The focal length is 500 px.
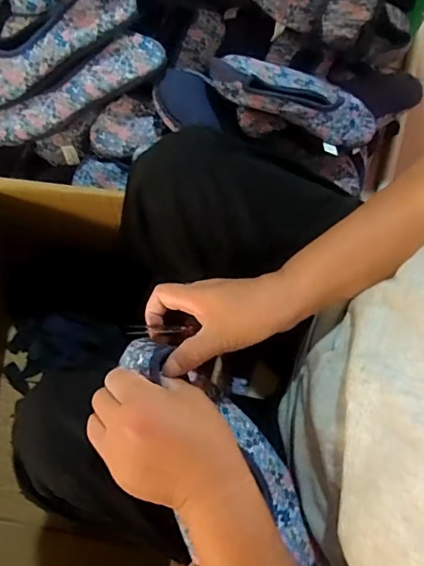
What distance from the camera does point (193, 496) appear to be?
1.150ft

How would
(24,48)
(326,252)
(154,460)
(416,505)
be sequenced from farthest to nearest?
(24,48) > (326,252) > (154,460) > (416,505)

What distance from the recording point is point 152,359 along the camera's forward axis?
0.41m

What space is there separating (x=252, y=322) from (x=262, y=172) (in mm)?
189

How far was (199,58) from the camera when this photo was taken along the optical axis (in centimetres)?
72.4

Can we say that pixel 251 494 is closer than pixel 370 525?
No

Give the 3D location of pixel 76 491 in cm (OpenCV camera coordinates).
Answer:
(-12.3, 18.7, 45.2)

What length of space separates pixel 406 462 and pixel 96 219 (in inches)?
21.12

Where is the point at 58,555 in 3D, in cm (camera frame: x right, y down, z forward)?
(-23.3, 41.2, 76.1)

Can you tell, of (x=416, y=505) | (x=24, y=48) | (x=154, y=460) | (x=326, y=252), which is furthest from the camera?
(x=24, y=48)

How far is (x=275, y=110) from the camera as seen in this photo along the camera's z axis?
0.69 m

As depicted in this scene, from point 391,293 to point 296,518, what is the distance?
20.1cm

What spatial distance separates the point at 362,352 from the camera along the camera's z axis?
1.227 feet

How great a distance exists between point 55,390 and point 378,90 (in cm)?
71.5

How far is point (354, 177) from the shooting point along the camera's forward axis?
31.97 inches

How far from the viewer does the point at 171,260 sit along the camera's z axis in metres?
0.53

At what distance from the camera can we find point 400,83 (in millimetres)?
854

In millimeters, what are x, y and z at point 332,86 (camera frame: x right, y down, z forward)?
(179, -292, 734)

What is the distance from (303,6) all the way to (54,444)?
0.68 meters

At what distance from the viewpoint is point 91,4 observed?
1.976ft

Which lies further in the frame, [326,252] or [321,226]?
[321,226]

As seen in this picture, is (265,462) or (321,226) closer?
(265,462)

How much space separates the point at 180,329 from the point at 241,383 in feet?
0.75
